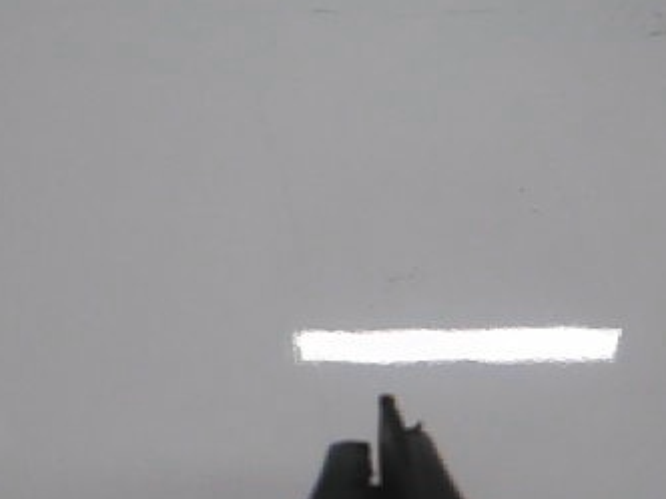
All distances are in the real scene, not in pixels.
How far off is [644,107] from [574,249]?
58 millimetres

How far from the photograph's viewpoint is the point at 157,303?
0.346 metres

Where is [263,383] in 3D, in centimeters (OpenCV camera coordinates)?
(-2.4, 4.6, 34.0)

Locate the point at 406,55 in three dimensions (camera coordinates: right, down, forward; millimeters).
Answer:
(27, -70, 356)

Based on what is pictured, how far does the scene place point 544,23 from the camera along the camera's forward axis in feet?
1.167

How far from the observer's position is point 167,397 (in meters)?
0.341

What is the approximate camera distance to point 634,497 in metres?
0.328

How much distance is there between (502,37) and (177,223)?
135mm

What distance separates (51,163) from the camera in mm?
356

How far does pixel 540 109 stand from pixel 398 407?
0.385 ft

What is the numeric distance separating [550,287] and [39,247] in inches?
7.06

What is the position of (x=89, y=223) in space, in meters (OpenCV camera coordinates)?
(-0.086, -0.009, 0.352)

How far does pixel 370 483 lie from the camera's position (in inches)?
3.96

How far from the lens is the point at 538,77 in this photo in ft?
1.157

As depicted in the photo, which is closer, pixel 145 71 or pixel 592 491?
pixel 592 491

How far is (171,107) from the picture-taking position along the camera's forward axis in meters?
0.357

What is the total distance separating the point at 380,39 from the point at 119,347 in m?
0.143

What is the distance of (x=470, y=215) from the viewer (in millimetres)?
346

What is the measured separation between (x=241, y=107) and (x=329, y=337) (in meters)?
0.089
